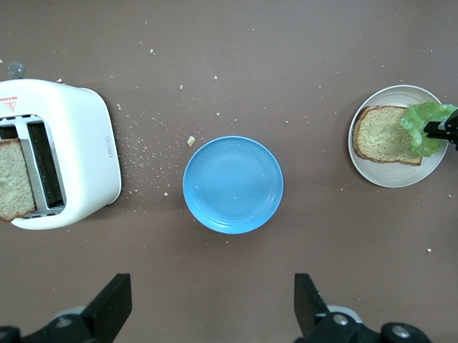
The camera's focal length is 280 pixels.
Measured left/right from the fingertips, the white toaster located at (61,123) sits twenty-three centimetres to the left.
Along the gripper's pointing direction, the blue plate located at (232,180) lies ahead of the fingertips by forty centimetres.
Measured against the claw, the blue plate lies right.
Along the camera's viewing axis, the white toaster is thirty-nine centimetres out.
